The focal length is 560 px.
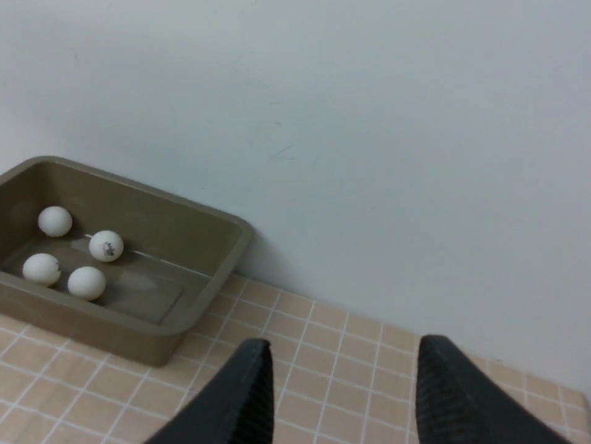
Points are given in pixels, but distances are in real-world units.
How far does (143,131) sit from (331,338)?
1.133 ft

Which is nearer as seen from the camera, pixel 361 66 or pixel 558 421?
pixel 361 66

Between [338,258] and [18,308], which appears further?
[338,258]

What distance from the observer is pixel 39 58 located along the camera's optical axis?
2.258 ft

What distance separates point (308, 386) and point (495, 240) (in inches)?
10.71

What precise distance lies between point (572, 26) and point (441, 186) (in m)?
0.202

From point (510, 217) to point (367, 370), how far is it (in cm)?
24.6

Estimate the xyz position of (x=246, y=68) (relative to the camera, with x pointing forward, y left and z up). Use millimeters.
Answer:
(614, 53, 167)

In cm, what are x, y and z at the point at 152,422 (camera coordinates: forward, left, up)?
(55.9, 14.0, -19.8)

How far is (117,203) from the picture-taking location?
0.743m

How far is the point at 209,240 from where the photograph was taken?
0.731 m

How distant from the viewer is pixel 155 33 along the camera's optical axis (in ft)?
2.053

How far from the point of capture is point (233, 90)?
634 millimetres

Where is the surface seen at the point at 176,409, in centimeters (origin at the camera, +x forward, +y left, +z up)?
(57.7, 12.1, -19.2)

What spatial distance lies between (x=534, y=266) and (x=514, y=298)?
5.2 centimetres

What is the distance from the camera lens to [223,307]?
0.708 meters

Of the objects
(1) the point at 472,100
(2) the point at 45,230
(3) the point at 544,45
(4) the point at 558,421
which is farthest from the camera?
(2) the point at 45,230

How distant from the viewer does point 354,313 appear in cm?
74.7

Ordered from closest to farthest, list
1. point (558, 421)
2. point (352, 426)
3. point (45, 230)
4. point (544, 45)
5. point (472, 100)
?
1. point (544, 45)
2. point (472, 100)
3. point (352, 426)
4. point (558, 421)
5. point (45, 230)

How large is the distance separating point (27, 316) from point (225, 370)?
0.589 meters

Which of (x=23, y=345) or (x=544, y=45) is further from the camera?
(x=23, y=345)

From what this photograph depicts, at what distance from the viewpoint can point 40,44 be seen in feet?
2.222

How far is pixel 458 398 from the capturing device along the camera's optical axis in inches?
3.42
